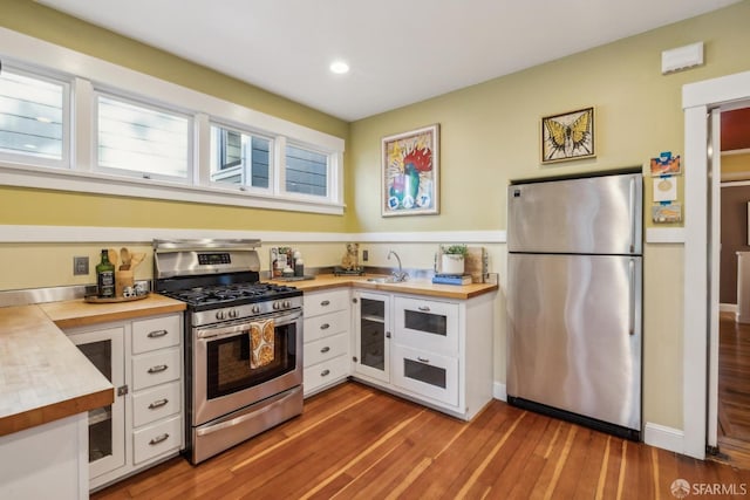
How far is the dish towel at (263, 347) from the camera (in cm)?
220.9
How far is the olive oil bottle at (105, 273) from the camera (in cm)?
204.7
